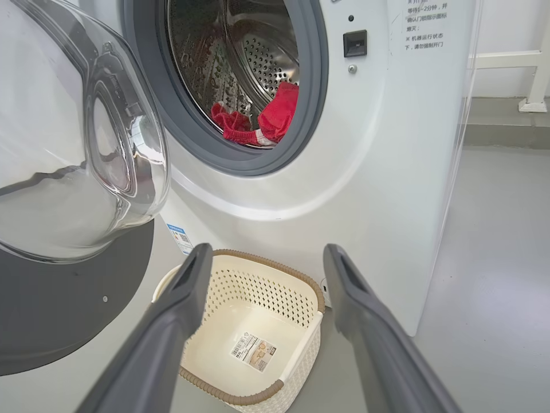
Under 30 cm from the camera, the spot at <243, 253>? True or false?
false
which one closer to camera, the spot at <364, 48> or the spot at <504, 34>?
It's the spot at <364, 48>.
Which is the more faraway one, the spot at <263, 207> or the spot at <480, 240>?
I'd go with the spot at <480, 240>.
what depth is the spot at <473, 17> at
I'd estimate 21.0 cm.
how far away is the spot at <268, 296> from the camera in this shot
It's 57.4 cm away.
